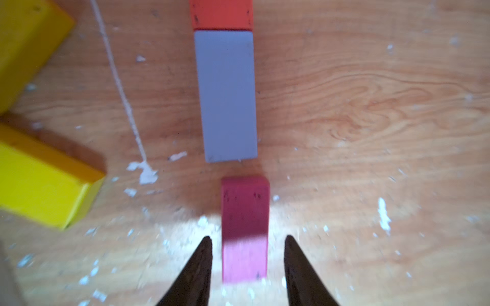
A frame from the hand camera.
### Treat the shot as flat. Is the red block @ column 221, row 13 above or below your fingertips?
above

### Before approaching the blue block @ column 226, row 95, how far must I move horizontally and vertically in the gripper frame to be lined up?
left: 11 mm, then up: 71 mm

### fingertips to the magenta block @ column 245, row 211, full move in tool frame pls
left: 2 mm, then up: 14 mm, then forward: 9 mm

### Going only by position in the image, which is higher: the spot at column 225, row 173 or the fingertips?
the spot at column 225, row 173

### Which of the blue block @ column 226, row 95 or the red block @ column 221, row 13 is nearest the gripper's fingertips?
the blue block

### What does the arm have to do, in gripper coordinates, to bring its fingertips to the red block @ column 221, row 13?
left: 13 mm, then up: 105 mm, then forward: 39 mm

